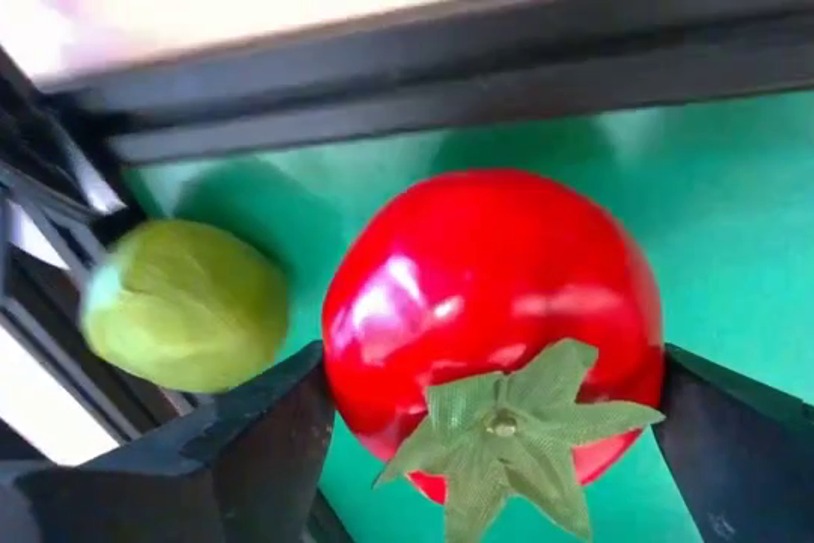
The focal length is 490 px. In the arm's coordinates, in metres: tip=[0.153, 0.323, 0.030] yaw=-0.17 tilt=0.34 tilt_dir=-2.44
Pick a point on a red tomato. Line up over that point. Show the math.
Red tomato: pixel (489, 323)
Going straight down, the gripper lands at: (492, 361)
Gap right in the picture ≈ 0.000 m
Gap up in the picture ≈ 0.027 m
Picture right, in the arm's axes = (cos(yaw), sin(yaw)) = (cos(-0.17), sin(-0.17)) = (0.986, -0.169)
Picture up, in the arm's axes = (-sin(yaw), cos(yaw)) = (0.169, 0.986)
Move = gap right × picture right + gap up × picture up = 0.000 × (0.986, -0.169) + 0.027 × (0.169, 0.986) = (0.005, 0.027) m
Goal = tip + move = (0.153, 0.323) + (0.005, 0.027) = (0.158, 0.350) m
Distance to move = √(0.005² + 0.027²) = 0.027 m
Lined up to begin with (within 0.02 m)? 0.027 ≥ 0.02, so no
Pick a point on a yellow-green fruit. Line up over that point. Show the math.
Yellow-green fruit: pixel (189, 303)
Going straight down, the gripper lands at: (492, 361)
Gap right in the picture ≈ -0.075 m
Gap up in the picture ≈ 0.005 m
Picture right, in the arm's axes = (cos(yaw), sin(yaw)) = (cos(-0.17), sin(-0.17)) = (0.986, -0.169)
Picture up, in the arm's axes = (-sin(yaw), cos(yaw)) = (0.169, 0.986)
Move = gap right × picture right + gap up × picture up = -0.075 × (0.986, -0.169) + 0.005 × (0.169, 0.986) = (-0.073, 0.018) m
Goal = tip + move = (0.153, 0.323) + (-0.073, 0.018) = (0.080, 0.341) m
Distance to move = √((-0.073)² + 0.018²) = 0.075 m
Lined up to begin with (within 0.02 m)? 0.075 ≥ 0.02, so no
